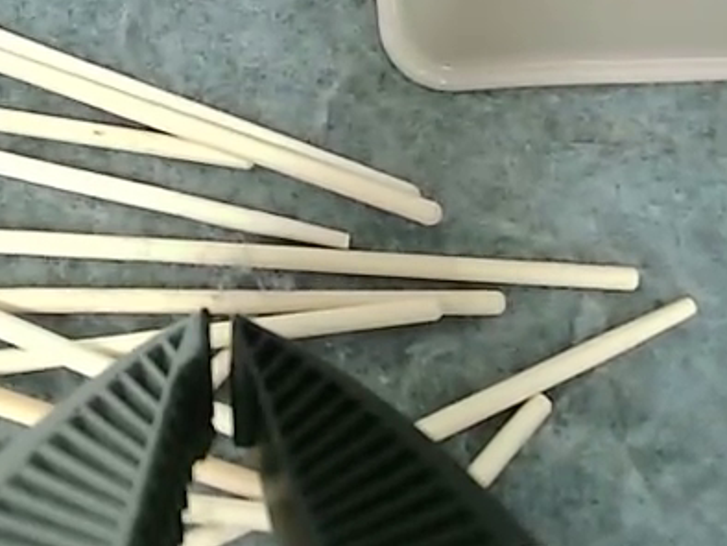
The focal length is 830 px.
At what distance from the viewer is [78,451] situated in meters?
0.098

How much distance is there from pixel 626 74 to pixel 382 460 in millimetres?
152

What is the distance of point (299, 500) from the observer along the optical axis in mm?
95

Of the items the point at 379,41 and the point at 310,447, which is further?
the point at 379,41

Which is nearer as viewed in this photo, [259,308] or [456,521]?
[456,521]

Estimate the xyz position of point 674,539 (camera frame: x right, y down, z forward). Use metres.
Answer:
(0.069, 0.060, 0.197)

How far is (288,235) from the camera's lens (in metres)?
0.200

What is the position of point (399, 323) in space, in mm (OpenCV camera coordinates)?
(8, 12, 197)

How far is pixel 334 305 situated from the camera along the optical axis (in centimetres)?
19.6

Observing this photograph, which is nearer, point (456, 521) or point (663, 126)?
point (456, 521)

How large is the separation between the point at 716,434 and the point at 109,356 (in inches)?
5.58

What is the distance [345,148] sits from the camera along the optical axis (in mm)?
208

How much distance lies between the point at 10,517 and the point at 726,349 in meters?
0.173

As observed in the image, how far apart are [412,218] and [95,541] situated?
5.23 inches

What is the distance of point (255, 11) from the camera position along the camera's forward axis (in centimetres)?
21.5

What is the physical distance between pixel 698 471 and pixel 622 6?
0.352 ft

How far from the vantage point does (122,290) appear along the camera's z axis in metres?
0.192

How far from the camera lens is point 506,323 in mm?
203

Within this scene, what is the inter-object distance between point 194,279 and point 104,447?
0.100 meters

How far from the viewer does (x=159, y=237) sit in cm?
19.8

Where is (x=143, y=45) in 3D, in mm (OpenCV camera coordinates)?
(-57, -59, 210)
